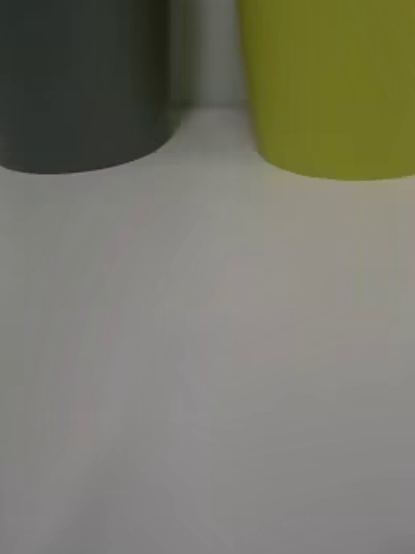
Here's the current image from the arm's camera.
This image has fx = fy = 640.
Q: Can the camera see the gray bin right now? Answer yes or no.
A: yes
